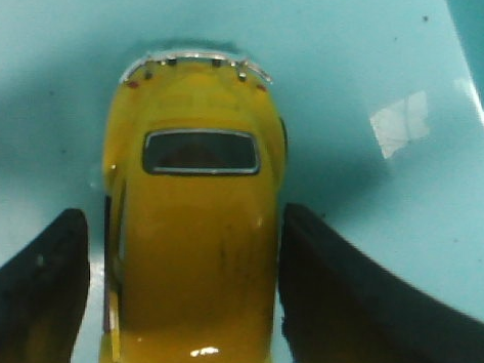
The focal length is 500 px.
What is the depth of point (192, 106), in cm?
11.5
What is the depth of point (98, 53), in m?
0.138
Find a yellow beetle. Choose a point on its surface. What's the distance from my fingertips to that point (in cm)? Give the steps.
Where the fingertips would meet: at (181, 267), depth ≈ 11.6 cm
Yellow beetle: at (194, 159), depth ≈ 10.8 cm
Forward = object depth - fingertip depth = 10.8 - 11.6 = -0.8 cm
Right of the fingertips ≈ 0.3 cm
Down from the fingertips ≈ -2.5 cm
Distance = sqrt(forward^2 + right^2 + down^2) = sqrt((-0.8)^2 + 0.3^2 + (-2.5)^2) = 2.6 cm
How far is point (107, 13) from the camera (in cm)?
13.7
